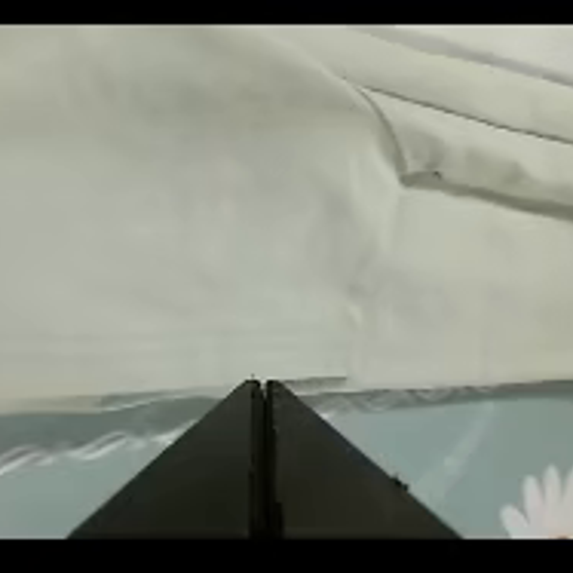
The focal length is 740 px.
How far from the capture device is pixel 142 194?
11.45 inches

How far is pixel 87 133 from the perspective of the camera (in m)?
0.279

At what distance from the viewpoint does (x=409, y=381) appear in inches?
14.21

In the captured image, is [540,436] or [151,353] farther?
[540,436]

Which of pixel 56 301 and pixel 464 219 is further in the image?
pixel 464 219

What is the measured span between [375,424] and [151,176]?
156mm

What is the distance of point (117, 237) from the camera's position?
28.5 cm

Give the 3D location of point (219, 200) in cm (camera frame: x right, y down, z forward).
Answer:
(-2.8, -3.6, 30.8)

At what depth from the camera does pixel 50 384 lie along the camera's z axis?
27.0 centimetres

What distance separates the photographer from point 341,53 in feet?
1.121

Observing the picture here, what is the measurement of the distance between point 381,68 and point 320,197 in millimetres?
73

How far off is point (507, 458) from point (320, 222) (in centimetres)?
17.0

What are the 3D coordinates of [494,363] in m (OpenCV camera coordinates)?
(0.111, 0.041, 0.392)

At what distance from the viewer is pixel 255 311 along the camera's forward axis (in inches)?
12.48

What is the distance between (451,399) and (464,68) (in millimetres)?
170

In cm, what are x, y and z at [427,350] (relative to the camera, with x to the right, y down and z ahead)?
(7.0, 3.2, 36.8)

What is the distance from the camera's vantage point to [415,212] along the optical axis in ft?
1.197

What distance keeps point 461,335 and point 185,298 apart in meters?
0.155

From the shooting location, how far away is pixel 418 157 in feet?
1.201
